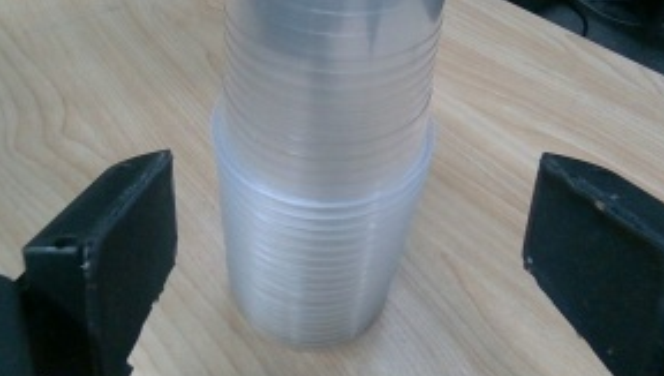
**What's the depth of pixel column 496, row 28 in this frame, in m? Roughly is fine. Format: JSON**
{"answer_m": 0.39}

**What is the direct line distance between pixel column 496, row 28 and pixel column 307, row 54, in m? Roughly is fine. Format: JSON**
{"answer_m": 0.33}

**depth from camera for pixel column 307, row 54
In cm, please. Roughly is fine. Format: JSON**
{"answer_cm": 11}

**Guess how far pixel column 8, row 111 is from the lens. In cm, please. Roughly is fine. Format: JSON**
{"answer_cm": 28}

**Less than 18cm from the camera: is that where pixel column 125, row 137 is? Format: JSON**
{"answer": false}

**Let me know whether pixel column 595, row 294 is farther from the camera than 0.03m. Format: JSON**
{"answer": true}

